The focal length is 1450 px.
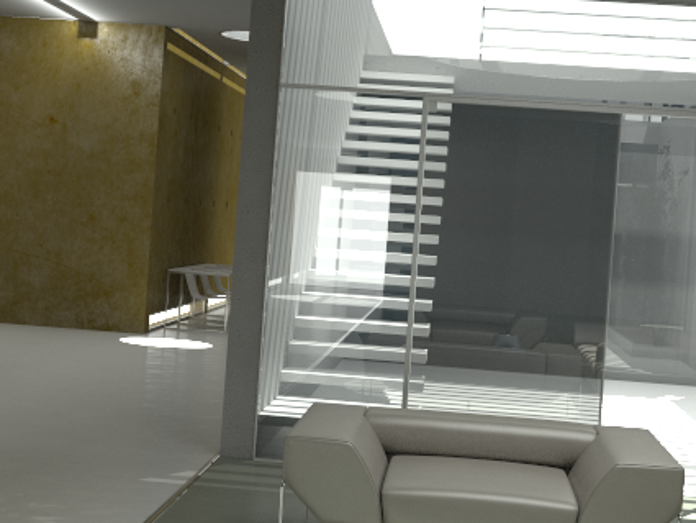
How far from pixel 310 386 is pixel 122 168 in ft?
25.6

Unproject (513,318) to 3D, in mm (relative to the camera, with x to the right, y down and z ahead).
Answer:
(915, 316, 8051)

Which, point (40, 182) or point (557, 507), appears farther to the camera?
point (40, 182)

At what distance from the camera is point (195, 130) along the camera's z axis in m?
17.6

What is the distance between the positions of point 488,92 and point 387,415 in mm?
2561

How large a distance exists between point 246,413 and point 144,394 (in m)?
2.61

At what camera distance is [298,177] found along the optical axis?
26.8 feet

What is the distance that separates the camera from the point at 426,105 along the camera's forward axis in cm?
804

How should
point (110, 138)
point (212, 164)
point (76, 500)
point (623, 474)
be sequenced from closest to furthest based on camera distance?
point (623, 474) < point (76, 500) < point (110, 138) < point (212, 164)

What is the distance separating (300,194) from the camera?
8167 mm

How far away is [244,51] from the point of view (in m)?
17.5

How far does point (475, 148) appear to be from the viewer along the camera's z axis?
26.4ft

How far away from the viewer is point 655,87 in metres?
8.00

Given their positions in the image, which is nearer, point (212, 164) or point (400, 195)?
point (400, 195)

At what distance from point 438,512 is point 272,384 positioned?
116 inches

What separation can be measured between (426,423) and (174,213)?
10.9 meters

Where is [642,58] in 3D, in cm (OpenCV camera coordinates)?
(163, -112, 800)

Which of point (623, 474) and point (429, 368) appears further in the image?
point (429, 368)

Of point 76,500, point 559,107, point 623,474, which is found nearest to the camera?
point 623,474

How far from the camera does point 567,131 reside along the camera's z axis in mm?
8002

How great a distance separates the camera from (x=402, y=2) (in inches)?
319

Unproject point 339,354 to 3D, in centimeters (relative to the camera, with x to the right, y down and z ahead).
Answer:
(-5, 52, 817)

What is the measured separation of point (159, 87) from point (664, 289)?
28.2 feet
